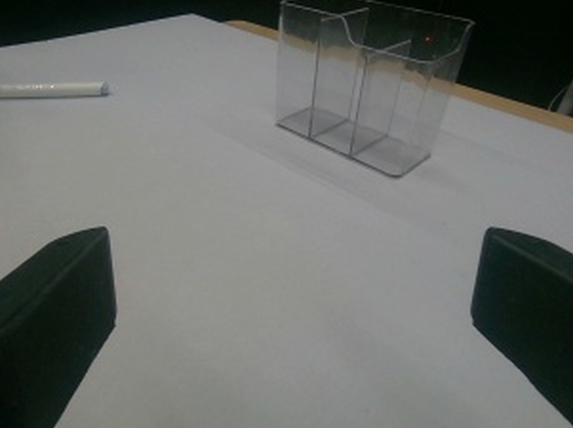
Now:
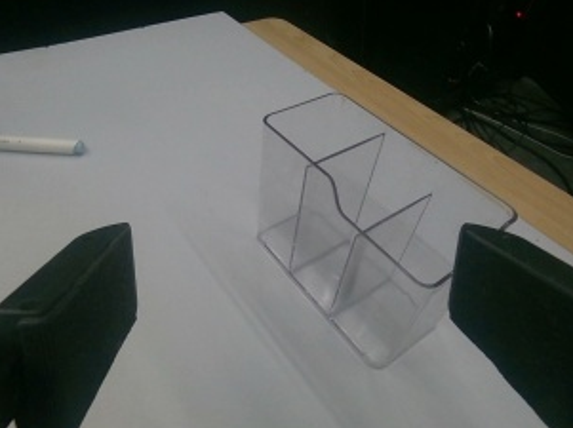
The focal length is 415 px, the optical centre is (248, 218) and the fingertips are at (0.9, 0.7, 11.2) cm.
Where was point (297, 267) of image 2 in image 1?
[317, 133]
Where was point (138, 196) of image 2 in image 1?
[166, 114]
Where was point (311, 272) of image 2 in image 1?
[329, 137]
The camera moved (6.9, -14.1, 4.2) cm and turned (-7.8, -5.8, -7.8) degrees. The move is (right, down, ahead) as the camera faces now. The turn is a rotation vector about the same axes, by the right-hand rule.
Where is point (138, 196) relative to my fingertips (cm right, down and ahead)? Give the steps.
Same point in image 1: (166, 114)
Lens distortion: small
Corrected for the turn = (166, 114) rotated by (7.8, 5.8, 7.8) degrees = (225, 46)
Disparity in y = 46 - 196 = -150 px
Pixels from centre = 46 - 218 = -172 px
Depth = (focal length * move down - pixels from centre * move ahead) / disparity = (415 * (-14.1) - (-172) * 4.2) / (-150) = (-5851.5 - (-722.4)) / (-150) = -5129.1 / (-150) = 34.2 cm
Right of the camera = (x - centre x) * depth / focal length = (138 - 248) * 34.2 / 415 = -9.1 cm
Down from the camera = (y - centre y) * depth / focal length = (196 - 218) * 34.2 / 415 = -1.8 cm
Offset = (right, down, depth) - fingertips = (-9.1, -1.8, 34.2) - (0.9, 0.7, 11.2) = (-10.0, -2.5, 23.0) cm
Would closing now pinch that exact spot? no
